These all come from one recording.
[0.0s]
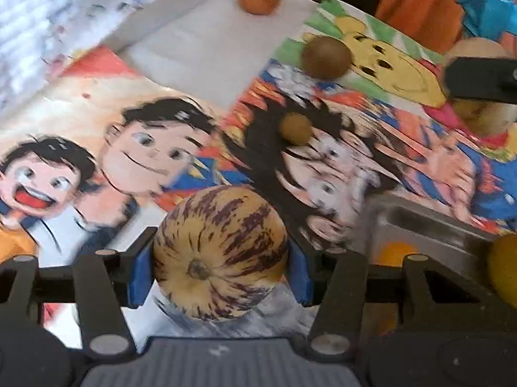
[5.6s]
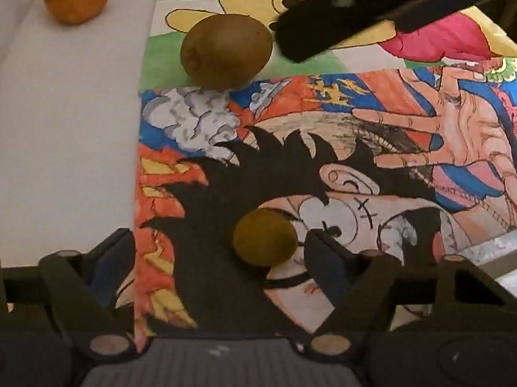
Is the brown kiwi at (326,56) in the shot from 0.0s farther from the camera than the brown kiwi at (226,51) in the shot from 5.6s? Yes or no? yes
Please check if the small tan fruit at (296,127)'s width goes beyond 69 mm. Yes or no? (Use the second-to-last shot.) no
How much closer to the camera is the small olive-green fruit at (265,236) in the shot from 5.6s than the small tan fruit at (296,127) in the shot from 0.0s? 156 mm
